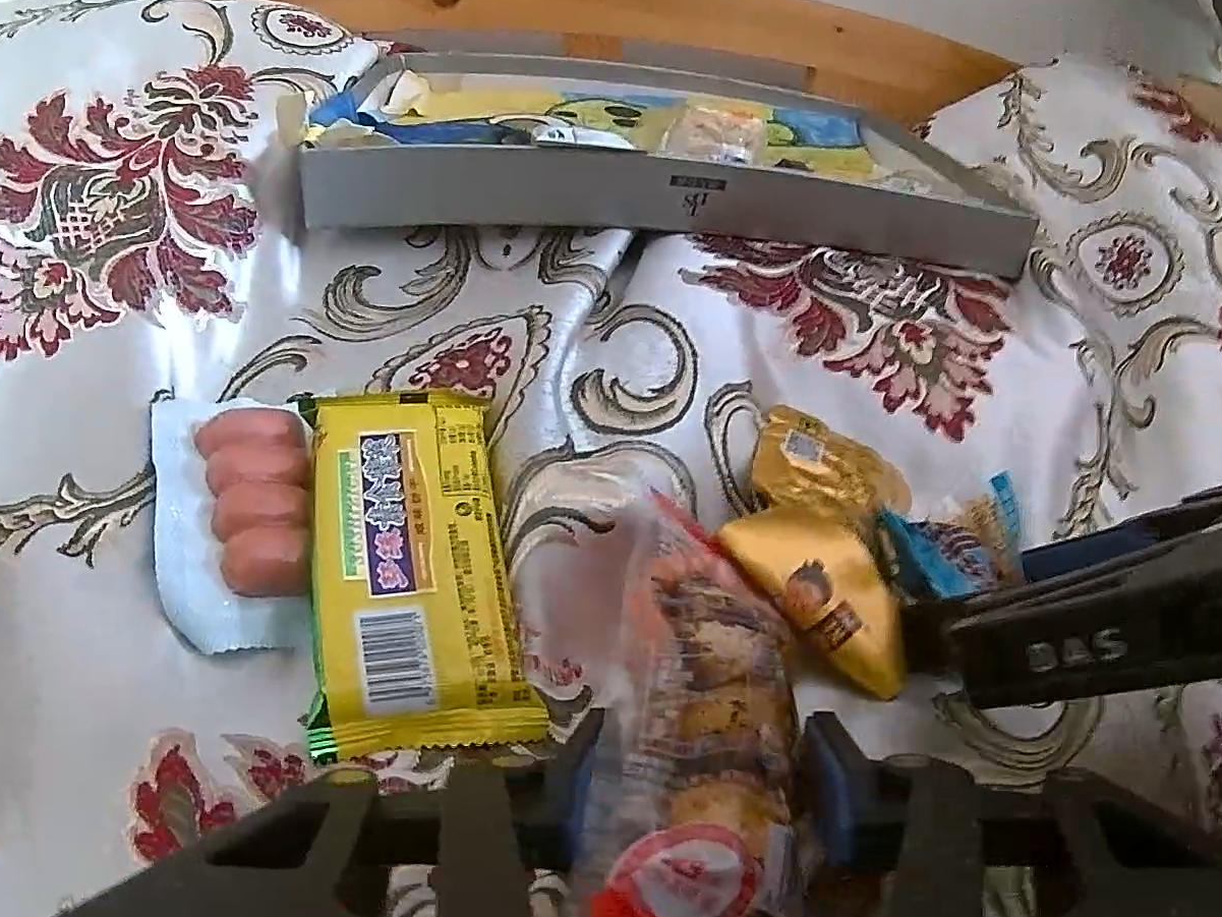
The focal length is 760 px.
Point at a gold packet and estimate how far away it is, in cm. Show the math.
Pixel: (836, 624)
Edges: (765, 511), (905, 669)
Size in pixels = √((905 − 765)² + (669 − 511)²) = 211 px
Physical size ≈ 5.8 cm
Distance from the camera = focal length × physical size ÷ size in pixels = 760 × 5.8 ÷ 211 = 20.9 cm
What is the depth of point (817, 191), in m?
0.30
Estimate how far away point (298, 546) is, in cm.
18.0
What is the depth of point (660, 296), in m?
0.28
